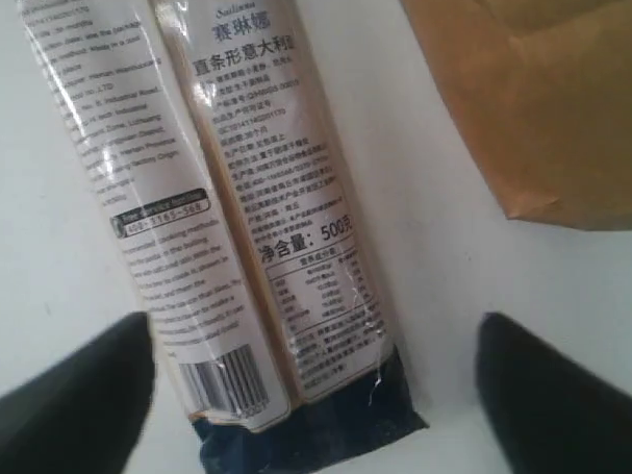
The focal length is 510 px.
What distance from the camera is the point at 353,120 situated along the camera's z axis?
0.206 m

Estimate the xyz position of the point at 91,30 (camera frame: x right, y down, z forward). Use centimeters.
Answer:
(-7.3, -6.7, 16.5)

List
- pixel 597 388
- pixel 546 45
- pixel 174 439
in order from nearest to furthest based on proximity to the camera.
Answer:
pixel 597 388 → pixel 546 45 → pixel 174 439

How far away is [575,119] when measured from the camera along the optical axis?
0.139 metres

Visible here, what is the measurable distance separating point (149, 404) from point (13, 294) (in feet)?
0.348

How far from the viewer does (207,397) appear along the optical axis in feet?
0.578

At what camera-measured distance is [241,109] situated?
0.568 feet

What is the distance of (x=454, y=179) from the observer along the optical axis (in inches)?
8.45

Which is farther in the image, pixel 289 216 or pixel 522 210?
pixel 522 210

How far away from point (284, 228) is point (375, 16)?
96mm

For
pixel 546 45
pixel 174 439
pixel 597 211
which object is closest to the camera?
pixel 546 45

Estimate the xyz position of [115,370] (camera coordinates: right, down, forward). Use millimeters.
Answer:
(-38, 25, 98)

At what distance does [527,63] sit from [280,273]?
10.2 cm

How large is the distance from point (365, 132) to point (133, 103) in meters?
0.089

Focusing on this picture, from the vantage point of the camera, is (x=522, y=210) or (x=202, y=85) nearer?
(x=202, y=85)

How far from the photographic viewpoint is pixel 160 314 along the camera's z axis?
17.5cm

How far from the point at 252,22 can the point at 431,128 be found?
85 millimetres

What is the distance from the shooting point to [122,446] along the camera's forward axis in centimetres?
10.4

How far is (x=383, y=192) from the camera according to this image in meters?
0.210

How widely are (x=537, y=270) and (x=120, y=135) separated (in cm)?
17.6

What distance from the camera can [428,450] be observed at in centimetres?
22.3

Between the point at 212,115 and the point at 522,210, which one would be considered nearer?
the point at 212,115

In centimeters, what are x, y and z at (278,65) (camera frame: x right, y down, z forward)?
(-1.3, -5.9, 17.4)
